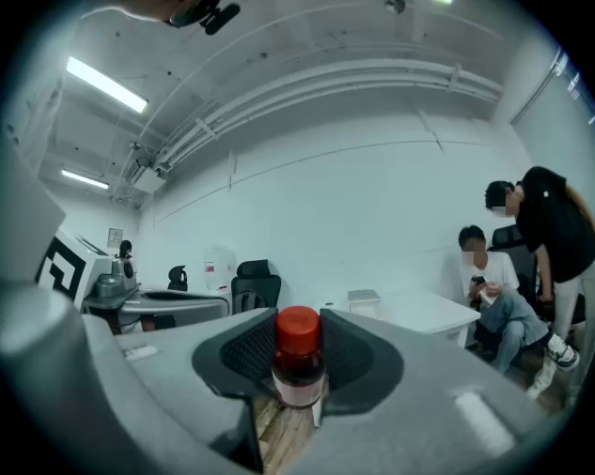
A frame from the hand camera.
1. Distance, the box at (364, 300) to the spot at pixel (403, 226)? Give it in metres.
0.74 metres
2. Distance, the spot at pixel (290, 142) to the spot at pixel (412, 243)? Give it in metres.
1.68 metres
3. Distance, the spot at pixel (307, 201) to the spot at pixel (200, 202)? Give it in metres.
1.68 metres
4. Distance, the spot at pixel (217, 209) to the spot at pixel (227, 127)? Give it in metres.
1.09 metres
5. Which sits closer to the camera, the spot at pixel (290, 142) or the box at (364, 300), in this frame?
the box at (364, 300)
